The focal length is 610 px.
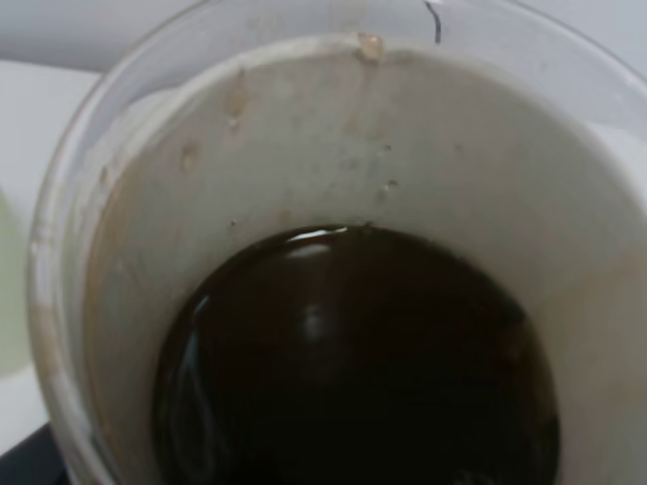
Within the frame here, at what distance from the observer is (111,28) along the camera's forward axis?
0.513 meters

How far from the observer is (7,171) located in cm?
40.4

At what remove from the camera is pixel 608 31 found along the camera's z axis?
39.3 centimetres

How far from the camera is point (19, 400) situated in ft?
0.943

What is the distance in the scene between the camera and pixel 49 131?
42.9cm

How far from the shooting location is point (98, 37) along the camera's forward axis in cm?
52.3

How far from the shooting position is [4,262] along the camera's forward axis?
0.302m

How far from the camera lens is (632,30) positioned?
1.279ft

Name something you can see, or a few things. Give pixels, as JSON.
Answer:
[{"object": "dark brown beverage", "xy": [354, 375]}]
